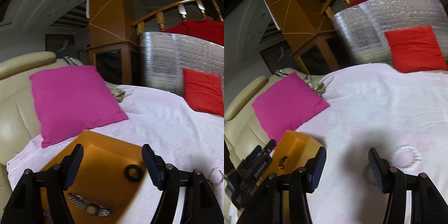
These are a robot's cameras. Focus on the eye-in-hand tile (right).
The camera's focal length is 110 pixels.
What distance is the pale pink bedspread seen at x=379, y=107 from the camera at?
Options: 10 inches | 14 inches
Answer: 14 inches
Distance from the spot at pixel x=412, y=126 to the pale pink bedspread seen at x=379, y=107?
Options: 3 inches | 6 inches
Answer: 6 inches
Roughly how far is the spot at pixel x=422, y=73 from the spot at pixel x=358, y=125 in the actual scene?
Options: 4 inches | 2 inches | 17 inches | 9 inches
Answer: 17 inches
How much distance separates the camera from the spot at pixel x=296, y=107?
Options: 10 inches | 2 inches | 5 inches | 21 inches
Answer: 21 inches
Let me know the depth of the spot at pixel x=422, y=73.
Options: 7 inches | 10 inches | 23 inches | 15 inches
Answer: 15 inches
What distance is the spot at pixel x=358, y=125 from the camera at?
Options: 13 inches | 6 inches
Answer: 13 inches
